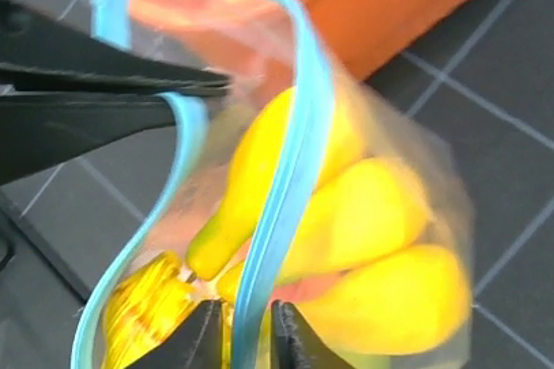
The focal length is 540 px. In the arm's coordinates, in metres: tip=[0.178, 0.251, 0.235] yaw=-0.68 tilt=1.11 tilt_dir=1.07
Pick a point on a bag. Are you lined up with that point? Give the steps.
Bag: pixel (301, 211)
Where the gripper would land, going straight down: (243, 313)
Gap right in the image ≈ 0.019 m
Gap up in the image ≈ 0.026 m
Image right, in the arm's axes = (cos(yaw), sin(yaw)) = (cos(-0.68), sin(-0.68)) = (0.778, -0.629)
Image up, in the arm's axes = (-sin(yaw), cos(yaw)) = (0.629, 0.778)
Move = gap right * image right + gap up * image up = 0.019 * (0.778, -0.629) + 0.026 * (0.629, 0.778) = (0.031, 0.008) m
Goal = tip + move = (0.178, 0.251) + (0.031, 0.008) = (0.209, 0.259) m
Distance to move = sqrt(0.031^2 + 0.008^2) = 0.032 m
Lined up (within 0.02 m)? 0.032 >= 0.02, so no
